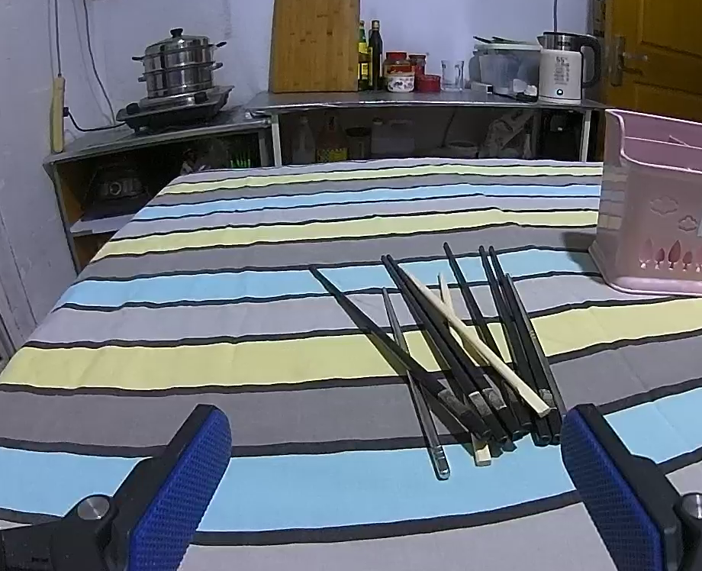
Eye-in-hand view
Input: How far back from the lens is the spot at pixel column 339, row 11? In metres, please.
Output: 1.488 m
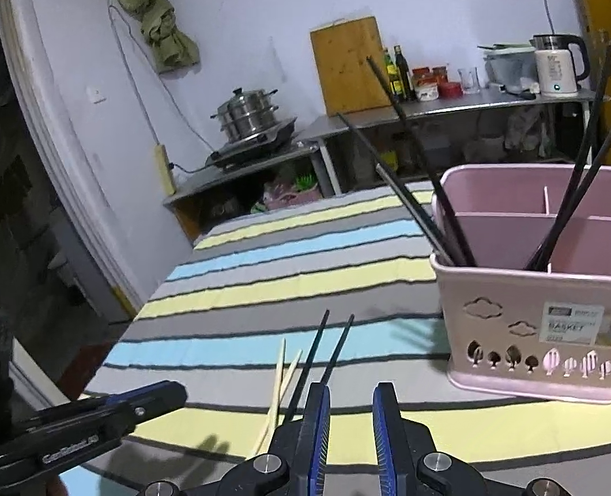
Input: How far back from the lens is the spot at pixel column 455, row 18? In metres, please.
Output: 1.247 m
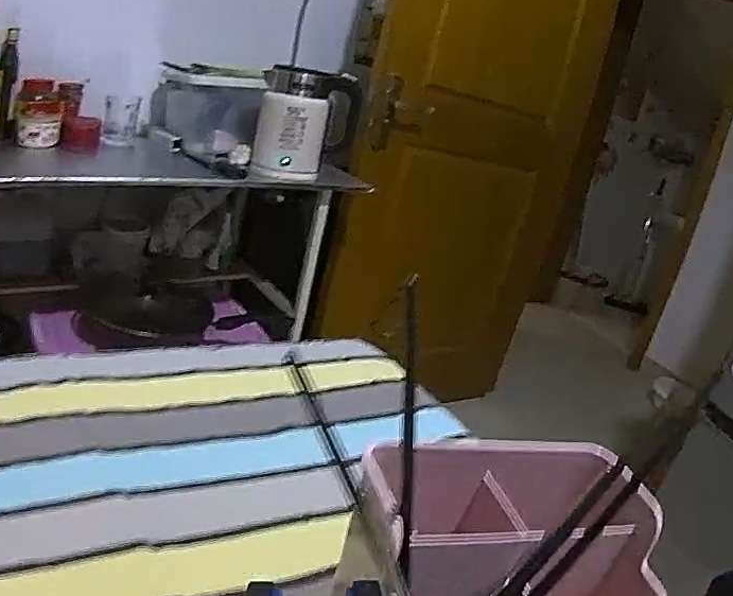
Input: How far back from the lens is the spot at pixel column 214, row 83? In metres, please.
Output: 1.391 m
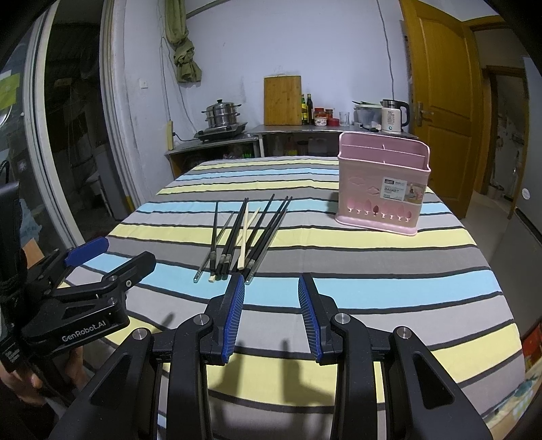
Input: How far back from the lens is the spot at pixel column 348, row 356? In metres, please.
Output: 0.056 m
